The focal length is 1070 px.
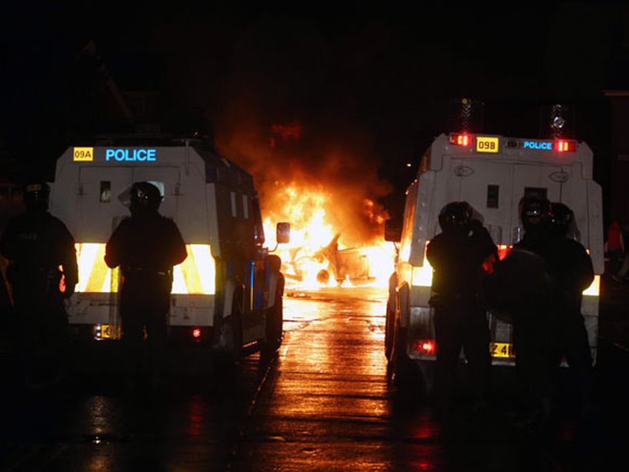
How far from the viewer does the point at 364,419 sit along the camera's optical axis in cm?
887

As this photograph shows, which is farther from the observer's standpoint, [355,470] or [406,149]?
[406,149]

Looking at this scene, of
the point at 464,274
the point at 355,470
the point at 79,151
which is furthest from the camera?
the point at 79,151

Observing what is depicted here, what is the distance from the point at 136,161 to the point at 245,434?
374cm

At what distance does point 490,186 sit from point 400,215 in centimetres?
441

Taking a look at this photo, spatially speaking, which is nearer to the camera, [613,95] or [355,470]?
[355,470]

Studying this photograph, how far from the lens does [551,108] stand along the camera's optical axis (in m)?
10.4

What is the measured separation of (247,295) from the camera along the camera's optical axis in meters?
12.1

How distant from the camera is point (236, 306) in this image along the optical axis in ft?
36.9

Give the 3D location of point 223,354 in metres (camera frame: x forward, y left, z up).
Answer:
(10.85, 0.92, -1.20)

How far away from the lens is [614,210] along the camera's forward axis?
38408mm

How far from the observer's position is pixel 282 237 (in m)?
14.0

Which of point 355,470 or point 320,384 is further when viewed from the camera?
point 320,384

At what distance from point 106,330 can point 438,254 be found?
3.47 m

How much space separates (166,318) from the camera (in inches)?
392

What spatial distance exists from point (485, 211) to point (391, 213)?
18.8 m

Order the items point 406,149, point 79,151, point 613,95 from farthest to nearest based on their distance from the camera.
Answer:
point 406,149
point 613,95
point 79,151

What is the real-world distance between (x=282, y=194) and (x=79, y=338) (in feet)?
105

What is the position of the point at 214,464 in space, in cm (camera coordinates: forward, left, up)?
(693, 65, -149)

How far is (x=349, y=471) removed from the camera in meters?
6.81

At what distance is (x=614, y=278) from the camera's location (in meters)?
29.5

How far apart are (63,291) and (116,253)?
0.78 metres

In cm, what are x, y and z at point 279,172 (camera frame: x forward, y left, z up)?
(4427, 144, 265)
